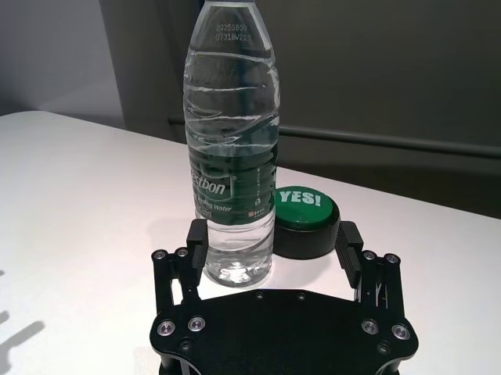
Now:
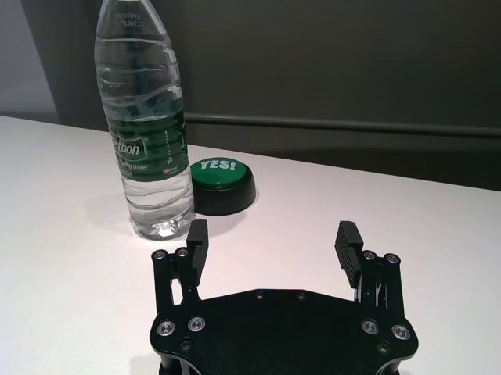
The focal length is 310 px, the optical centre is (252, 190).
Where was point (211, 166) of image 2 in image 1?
[293, 199]
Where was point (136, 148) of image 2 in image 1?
[221, 186]
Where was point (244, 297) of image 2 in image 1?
on the gripper
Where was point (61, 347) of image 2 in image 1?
out of view
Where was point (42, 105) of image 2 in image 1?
[109, 107]
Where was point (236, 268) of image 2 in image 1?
hidden
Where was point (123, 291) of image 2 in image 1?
hidden
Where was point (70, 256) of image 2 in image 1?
[132, 297]
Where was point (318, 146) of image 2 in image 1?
[390, 162]
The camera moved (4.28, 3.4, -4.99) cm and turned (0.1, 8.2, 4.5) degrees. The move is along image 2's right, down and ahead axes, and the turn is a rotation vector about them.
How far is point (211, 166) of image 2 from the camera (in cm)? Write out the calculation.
In image 1: (293, 199)
Lens distortion: small
With the camera's turn undone = (293, 199) rotated by (-0.1, -8.2, -4.5) degrees = (249, 198)
Shift in x = 249 - 211 = 38 px
Pixels from centre = 249 - 252 = -3 px
Depth = (focal length * move right - pixels from centre * move ahead) / shift = (310 * 4.28 - (-3) * (-4.99)) / 38 = (1326.8 - 14.97) / 38 = 1311.83 / 38 = 34.5 cm
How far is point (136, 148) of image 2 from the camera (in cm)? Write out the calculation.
In image 1: (221, 186)
Lens distortion: small
With the camera's turn undone = (221, 186) rotated by (-0.1, -8.2, -4.5) degrees = (175, 191)
Shift in y = 191 - 148 = 43 px
Pixels from centre = 191 - 190 = 1 px
Depth = (focal length * move down - pixels from centre * move ahead) / shift = (310 * 3.4 - 1 * (-4.99)) / 43 = (1054 - (-4.99)) / 43 = 1058.99 / 43 = 24.6 cm
